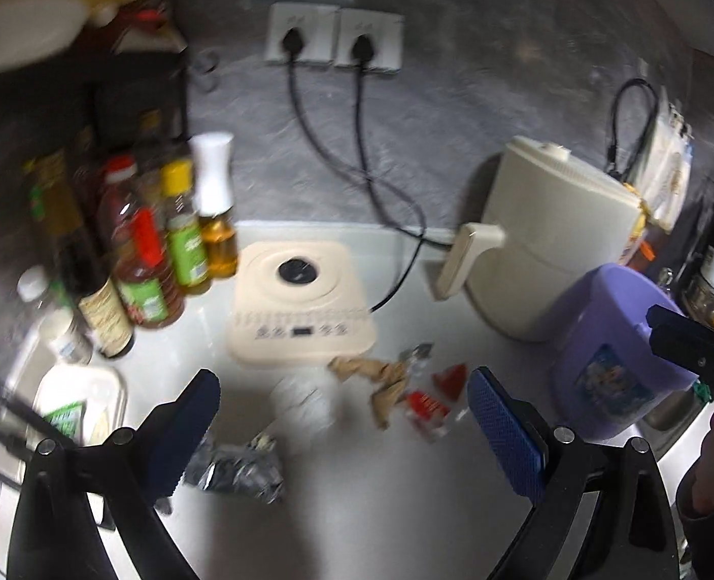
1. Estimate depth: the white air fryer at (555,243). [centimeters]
approx. 31.4 centimeters
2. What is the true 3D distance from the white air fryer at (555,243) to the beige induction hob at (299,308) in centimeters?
approx. 32.1 centimeters
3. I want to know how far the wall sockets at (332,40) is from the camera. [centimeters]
approx. 30.4 centimeters
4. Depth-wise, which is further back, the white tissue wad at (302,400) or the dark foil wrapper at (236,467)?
the white tissue wad
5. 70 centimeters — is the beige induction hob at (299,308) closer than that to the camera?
yep
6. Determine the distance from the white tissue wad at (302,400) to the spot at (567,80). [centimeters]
approx. 64.7 centimeters
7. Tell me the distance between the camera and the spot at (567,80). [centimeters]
approx. 36.1 centimeters
